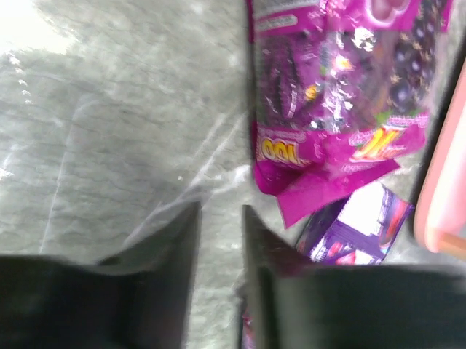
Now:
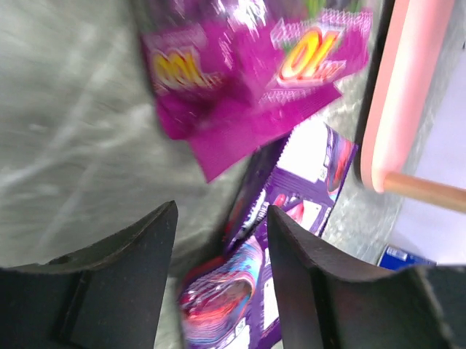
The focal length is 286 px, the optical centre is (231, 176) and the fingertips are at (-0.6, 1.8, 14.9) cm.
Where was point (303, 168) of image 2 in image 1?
[359, 223]
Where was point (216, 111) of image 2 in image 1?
[302, 180]
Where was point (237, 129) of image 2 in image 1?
[311, 193]
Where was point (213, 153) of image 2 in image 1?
[293, 207]
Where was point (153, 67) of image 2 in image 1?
[261, 146]
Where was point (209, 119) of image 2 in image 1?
[296, 185]
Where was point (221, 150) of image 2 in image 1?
[298, 205]
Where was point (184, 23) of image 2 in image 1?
[292, 128]
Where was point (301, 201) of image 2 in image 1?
[354, 250]
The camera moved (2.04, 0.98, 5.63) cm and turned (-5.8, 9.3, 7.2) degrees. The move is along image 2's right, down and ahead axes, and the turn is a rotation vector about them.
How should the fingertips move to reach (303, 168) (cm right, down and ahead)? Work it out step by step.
In image 1: (359, 223)
Lens distortion: small, but there's too little parallax to triangulate reliably
Depth ~ 23.8 cm
Right of the camera = (x - centre x) * depth / focal length = (303 - 231) * 23.8 / 286 = 6.0 cm
Down from the camera = (y - centre y) * depth / focal length = (168 - 176) * 23.8 / 286 = -0.7 cm
From the fingertips = (right, down, depth) - fingertips = (6.0, -0.7, 23.8) - (-0.6, 1.8, 14.9) = (6.6, -2.5, 8.9) cm
Would closing now pinch that exact spot? no
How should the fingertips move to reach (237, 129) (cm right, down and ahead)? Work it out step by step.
In image 1: (311, 193)
Lens distortion: small
Without the rotation = (311, 193) rotated by (5.8, -9.3, -7.2) degrees = (262, 157)
Shift in y = 157 - 129 = 28 px
Pixels from centre = 157 - 176 = -19 px
Depth = (focal length * move down - pixels from centre * move ahead) / shift = (286 * 0.98 - (-19) * 5.63) / 28 = (280.28 - (-106.97)) / 28 = 387.25 / 28 = 13.8 cm
Right of the camera = (x - centre x) * depth / focal length = (237 - 231) * 13.8 / 286 = 0.3 cm
Down from the camera = (y - centre y) * depth / focal length = (129 - 176) * 13.8 / 286 = -2.3 cm
From the fingertips = (right, down, depth) - fingertips = (0.3, -2.3, 13.8) - (-0.6, 1.8, 14.9) = (0.9, -4.1, -1.1) cm
Would closing now pinch that exact spot? no
